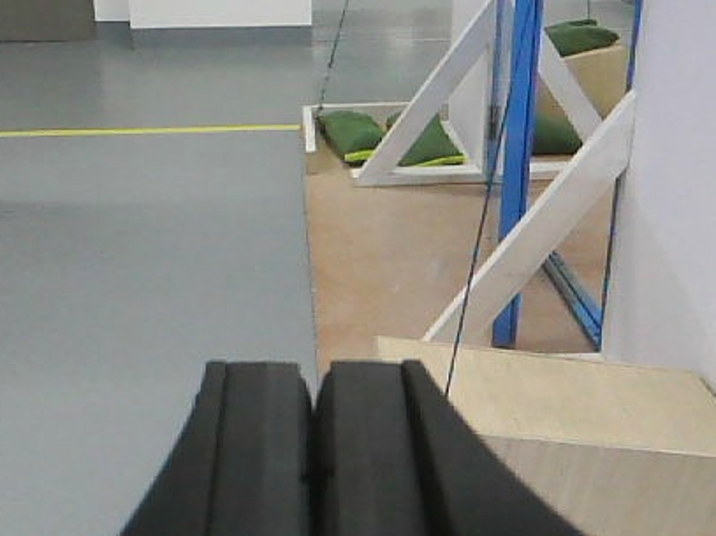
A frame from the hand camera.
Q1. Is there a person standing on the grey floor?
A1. No, nobody is there.

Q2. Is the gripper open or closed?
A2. It looks closed.

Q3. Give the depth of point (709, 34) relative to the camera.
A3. 1.25 meters.

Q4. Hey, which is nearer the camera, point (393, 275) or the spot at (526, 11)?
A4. The spot at (526, 11).

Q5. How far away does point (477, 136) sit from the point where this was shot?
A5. 2.73 meters.

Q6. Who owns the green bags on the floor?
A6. The photo can't tell me that.

